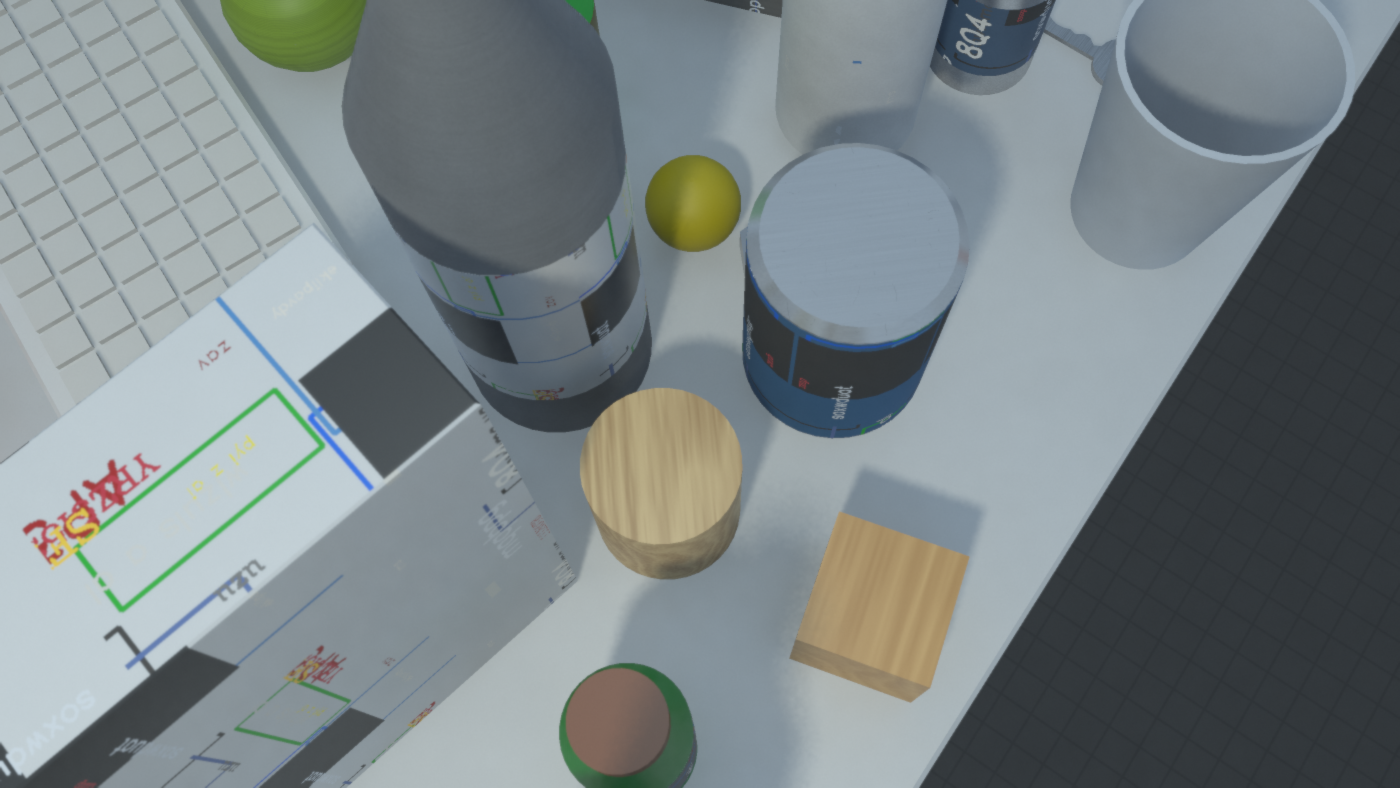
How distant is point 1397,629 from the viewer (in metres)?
1.395

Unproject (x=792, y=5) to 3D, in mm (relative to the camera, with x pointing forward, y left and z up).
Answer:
(468, -34, 143)

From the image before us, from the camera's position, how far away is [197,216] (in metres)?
0.530

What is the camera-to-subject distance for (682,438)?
447 millimetres

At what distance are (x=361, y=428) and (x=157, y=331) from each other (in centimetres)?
26.3

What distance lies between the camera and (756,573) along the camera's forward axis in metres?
0.492

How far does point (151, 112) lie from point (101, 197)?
1.72 inches

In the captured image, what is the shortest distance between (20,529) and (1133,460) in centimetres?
134.8

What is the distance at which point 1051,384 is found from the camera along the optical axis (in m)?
0.516

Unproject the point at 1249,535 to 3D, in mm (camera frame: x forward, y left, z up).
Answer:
(1432, -621, -160)

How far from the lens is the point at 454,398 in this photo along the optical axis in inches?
11.59

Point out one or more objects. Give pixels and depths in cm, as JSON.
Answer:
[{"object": "block", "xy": [880, 608], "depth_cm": 43.9}, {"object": "can", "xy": [848, 286], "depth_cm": 41.2}]

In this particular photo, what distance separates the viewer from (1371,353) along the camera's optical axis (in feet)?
4.932

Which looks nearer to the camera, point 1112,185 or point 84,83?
point 1112,185

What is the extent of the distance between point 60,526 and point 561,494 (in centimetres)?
23.6

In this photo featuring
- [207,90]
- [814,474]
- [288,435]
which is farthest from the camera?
[207,90]

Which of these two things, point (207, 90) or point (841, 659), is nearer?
point (841, 659)

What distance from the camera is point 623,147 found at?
376mm
